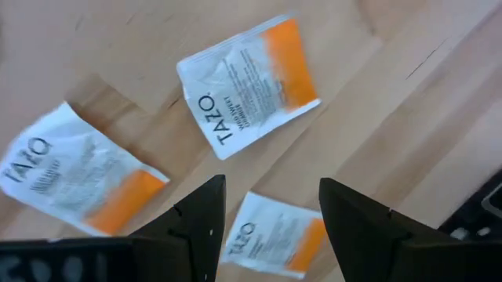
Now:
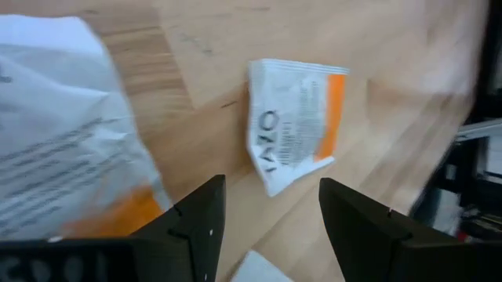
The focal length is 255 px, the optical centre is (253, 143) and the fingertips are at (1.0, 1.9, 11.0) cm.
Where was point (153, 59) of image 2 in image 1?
[110, 101]
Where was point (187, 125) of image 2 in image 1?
[152, 126]
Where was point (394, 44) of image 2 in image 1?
out of view
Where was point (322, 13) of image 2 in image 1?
out of view
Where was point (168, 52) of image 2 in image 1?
[117, 93]
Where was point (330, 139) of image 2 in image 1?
[303, 86]
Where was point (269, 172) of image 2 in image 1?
[224, 139]
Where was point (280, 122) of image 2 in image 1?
[218, 100]
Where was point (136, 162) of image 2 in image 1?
[123, 159]
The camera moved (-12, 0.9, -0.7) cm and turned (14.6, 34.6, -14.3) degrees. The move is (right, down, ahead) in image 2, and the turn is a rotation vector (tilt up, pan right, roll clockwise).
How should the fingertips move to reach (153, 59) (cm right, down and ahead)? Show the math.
Match in image 1: (110, 101)
Lens distortion: small
With the camera's turn undone = (110, 101) rotated by (-14.6, -34.6, 14.3) degrees = (-214, 68)
Shift in x = -214 - 153 = -367 px
Pixels from centre = -214 - 253 = -467 px
Depth = (focal length * move right - pixels from centre * move ahead) / shift = (255 * (-12) - (-467) * (-0.7)) / (-367) = (-3060 - 326.9) / (-367) = -3386.9 / (-367) = 9.2 cm
Right of the camera = (x - centre x) * depth / focal length = (153 - 253) * 9.2 / 255 = -3.6 cm
Down from the camera = (y - centre y) * depth / focal length = (59 - 143) * 9.2 / 255 = -3.0 cm
From the fingertips = (right, down, depth) - fingertips = (-3.6, -3.0, 9.2) - (1.0, 1.9, 11.0) = (-4.6, -4.9, -1.8) cm
Between the fingers? no
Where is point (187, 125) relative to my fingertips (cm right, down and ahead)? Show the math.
Match in image 1: (152, 126)
Lens distortion: small
With the camera's turn undone = (152, 126) rotated by (-14.6, -34.6, 14.3) degrees = (-122, 134)
Shift in x = -122 - 187 = -309 px
Pixels from centre = -122 - 253 = -375 px
Depth = (focal length * move right - pixels from centre * move ahead) / shift = (255 * (-12) - (-375) * (-0.7)) / (-309) = (-3060 - 262.5) / (-309) = -3322.5 / (-309) = 10.8 cm
Right of the camera = (x - centre x) * depth / focal length = (187 - 253) * 10.8 / 255 = -2.8 cm
Down from the camera = (y - centre y) * depth / focal length = (125 - 143) * 10.8 / 255 = -0.8 cm
From the fingertips = (right, down, depth) - fingertips = (-2.8, -0.8, 10.8) - (1.0, 1.9, 11.0) = (-3.8, -2.7, -0.2) cm
Between the fingers? no
